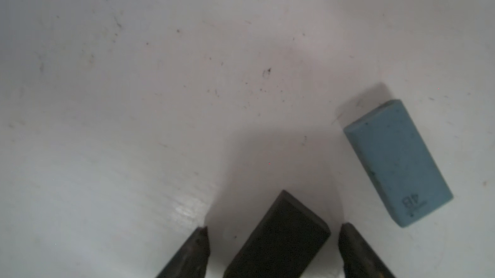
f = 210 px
If a tool must reach the blue eraser seen at (383, 135) from the side not facing the dark eraser seen at (288, 238), is that right or left, from the camera's view?

right

If the dark eraser seen at (288, 238) is tapped gently on its right side as the camera sees it, so it shifts a bit, are the blue eraser seen at (383, 135) and the dark eraser seen at (288, 238) closer together or further apart afterwards?

further apart

